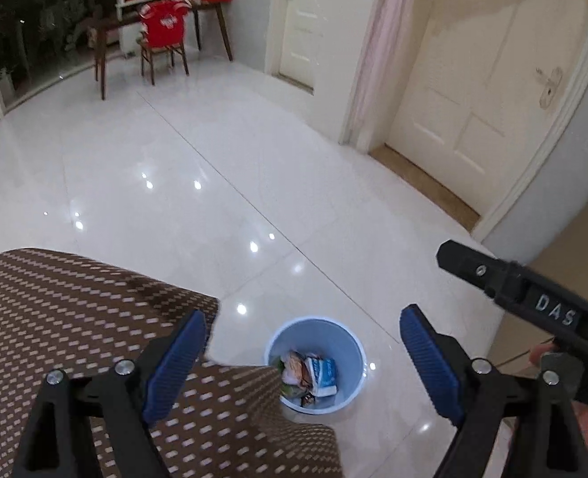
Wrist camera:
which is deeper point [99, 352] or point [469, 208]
point [469, 208]
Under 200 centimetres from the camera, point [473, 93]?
Yes
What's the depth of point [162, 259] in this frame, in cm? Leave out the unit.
99.1
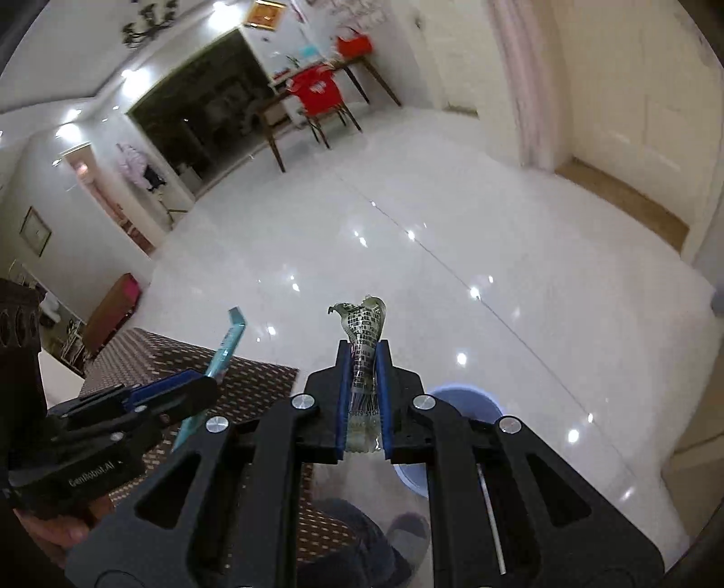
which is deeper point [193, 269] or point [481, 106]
point [193, 269]
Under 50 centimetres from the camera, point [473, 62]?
No
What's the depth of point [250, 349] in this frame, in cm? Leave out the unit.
121.8
